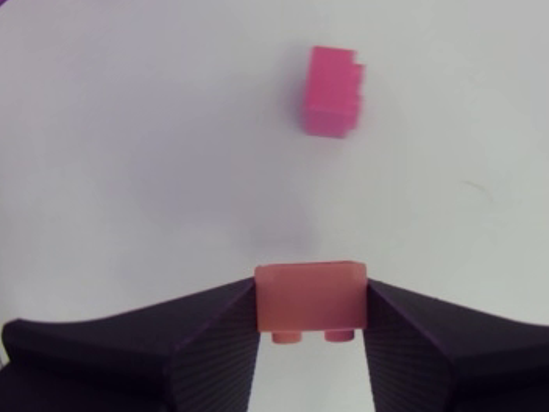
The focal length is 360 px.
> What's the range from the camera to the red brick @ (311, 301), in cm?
roughly 9.7 cm
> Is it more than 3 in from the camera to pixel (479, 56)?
yes
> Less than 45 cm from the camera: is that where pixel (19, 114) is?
yes
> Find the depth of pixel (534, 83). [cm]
roughly 15.7 cm
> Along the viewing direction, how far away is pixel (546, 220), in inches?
roughly 5.7 in
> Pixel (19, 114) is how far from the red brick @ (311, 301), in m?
roughly 0.236 m
